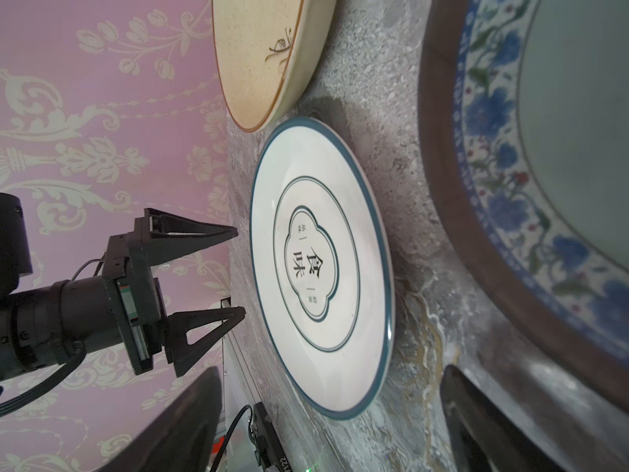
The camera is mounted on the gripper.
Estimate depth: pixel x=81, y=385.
45.4cm.
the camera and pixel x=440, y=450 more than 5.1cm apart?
Yes.
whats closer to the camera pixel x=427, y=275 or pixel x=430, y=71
Pixel x=430, y=71.
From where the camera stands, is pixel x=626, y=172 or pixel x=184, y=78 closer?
Pixel x=626, y=172.
